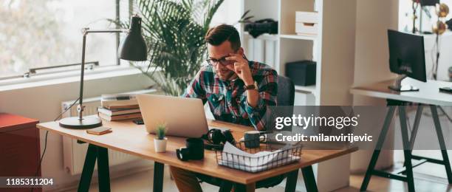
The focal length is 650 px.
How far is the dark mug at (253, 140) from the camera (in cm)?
294.3
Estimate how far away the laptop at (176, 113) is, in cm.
309.6
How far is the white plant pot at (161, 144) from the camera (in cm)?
288.7
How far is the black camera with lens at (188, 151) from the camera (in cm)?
275.2
